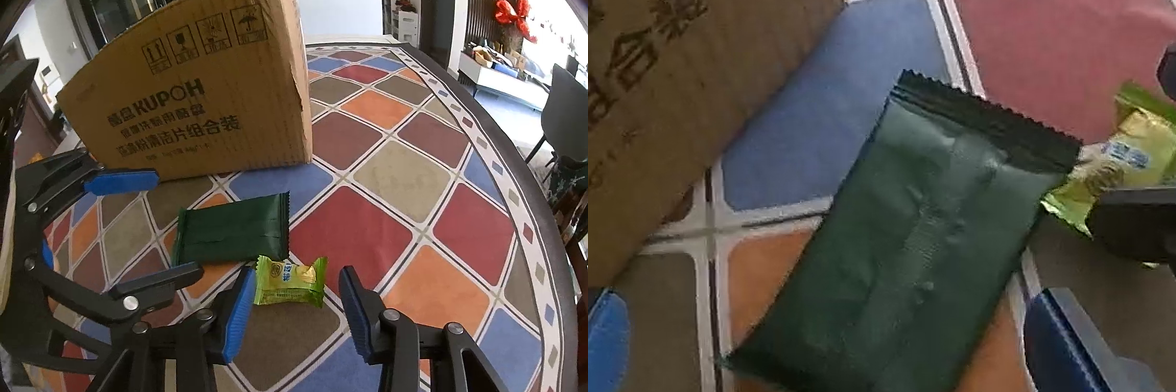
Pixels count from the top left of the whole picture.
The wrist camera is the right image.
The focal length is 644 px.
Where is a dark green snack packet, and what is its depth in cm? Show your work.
Pixel: (918, 264)
Opposite edges: (822, 218), (996, 307)
Size in the image = sqrt((996 - 822)^2 + (307 - 218)^2) = 195 px
Actual size ≈ 4.5 cm
Depth = focal length * actual size / size in the image = 644 * 4.5 / 195 = 14.9 cm
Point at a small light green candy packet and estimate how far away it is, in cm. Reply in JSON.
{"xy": [1132, 165], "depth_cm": 13.7}
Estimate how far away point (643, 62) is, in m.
0.134
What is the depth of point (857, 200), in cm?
15.2
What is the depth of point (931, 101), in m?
0.163
